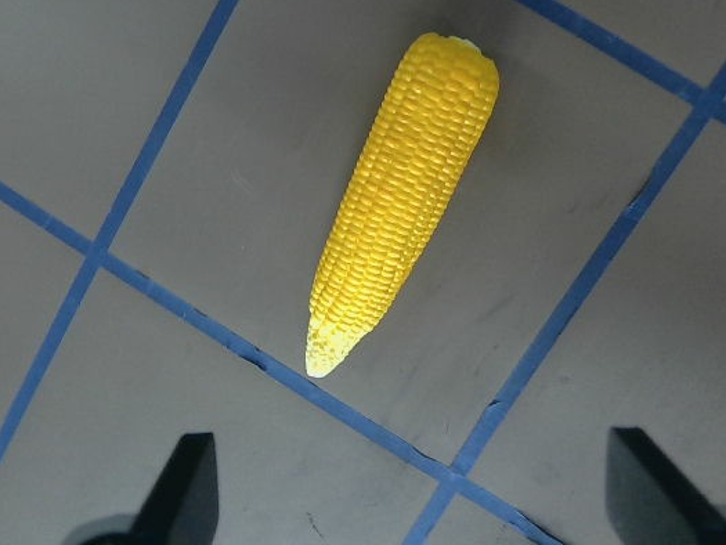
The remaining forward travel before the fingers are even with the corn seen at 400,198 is 14 centimeters.
